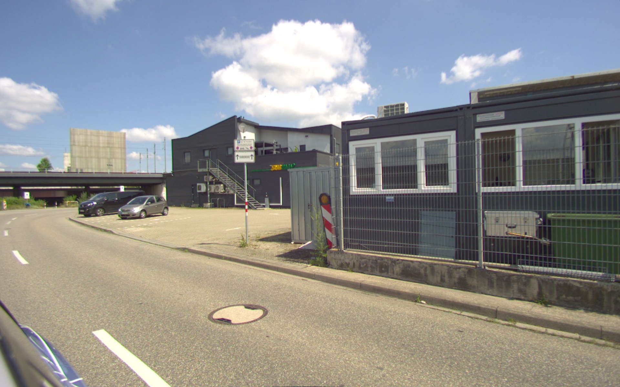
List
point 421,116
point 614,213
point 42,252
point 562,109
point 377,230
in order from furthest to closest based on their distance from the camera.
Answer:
point 42,252
point 377,230
point 421,116
point 562,109
point 614,213

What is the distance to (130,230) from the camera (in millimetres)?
16632

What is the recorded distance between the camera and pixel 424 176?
5.88 meters

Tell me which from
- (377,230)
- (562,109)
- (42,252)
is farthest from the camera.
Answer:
(42,252)

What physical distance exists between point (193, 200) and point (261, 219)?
51.9ft

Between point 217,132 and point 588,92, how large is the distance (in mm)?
30795

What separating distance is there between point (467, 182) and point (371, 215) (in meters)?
1.85

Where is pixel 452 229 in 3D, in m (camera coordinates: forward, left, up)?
(5.16, -2.36, -0.58)

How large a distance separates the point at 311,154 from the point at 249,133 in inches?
364

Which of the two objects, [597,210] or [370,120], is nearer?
[597,210]

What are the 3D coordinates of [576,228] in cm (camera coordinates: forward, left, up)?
(429, -362, -47)

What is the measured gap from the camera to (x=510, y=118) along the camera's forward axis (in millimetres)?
5252

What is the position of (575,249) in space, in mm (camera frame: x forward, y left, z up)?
(4249, -3570, -738)

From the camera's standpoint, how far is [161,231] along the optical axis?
51.0 ft

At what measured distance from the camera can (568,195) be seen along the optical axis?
4.34 meters

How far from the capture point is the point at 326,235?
9.12 metres

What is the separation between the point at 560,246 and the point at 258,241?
27.1 ft

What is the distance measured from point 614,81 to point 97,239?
16.4 metres

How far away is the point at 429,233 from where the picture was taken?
207 inches

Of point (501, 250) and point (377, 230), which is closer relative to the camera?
point (501, 250)

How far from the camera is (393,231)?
617 cm

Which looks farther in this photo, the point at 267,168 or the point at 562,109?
the point at 267,168

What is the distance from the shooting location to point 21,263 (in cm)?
803
